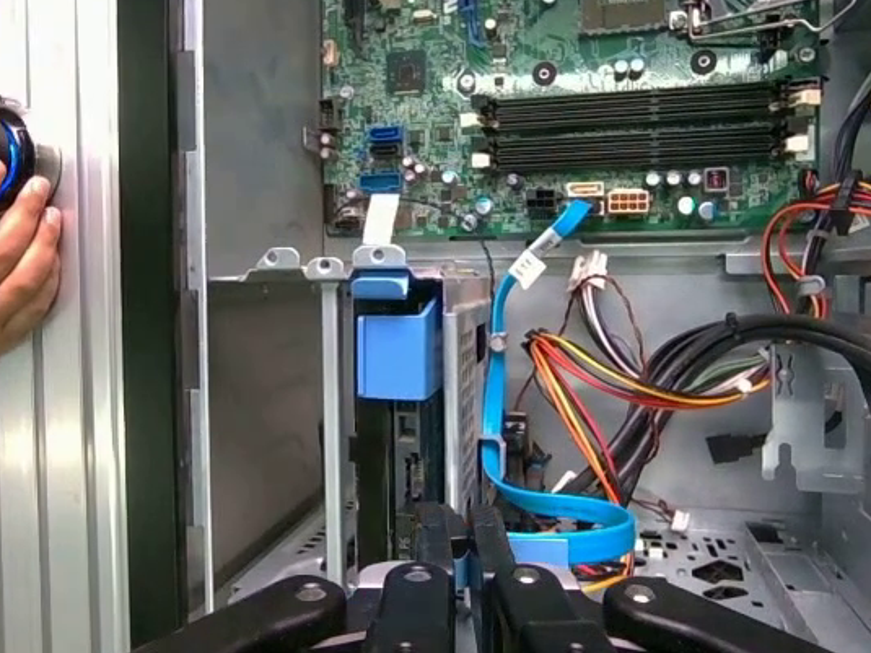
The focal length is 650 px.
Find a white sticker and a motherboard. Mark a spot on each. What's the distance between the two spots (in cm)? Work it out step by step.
White sticker: at (528, 267), depth ≈ 27.9 cm
Motherboard: at (542, 46), depth ≈ 32.3 cm
Gap in the image plane ≈ 11.4 cm
Depth gap = 32.3 - 27.9 = 4.4 cm
Total distance = sqrt(gap in the image plane^2 + depth gap^2) = sqrt(11.4^2 + 4.4^2) = 12.2 cm
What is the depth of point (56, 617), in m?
0.427
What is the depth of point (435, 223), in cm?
33.9
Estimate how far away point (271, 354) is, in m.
0.302
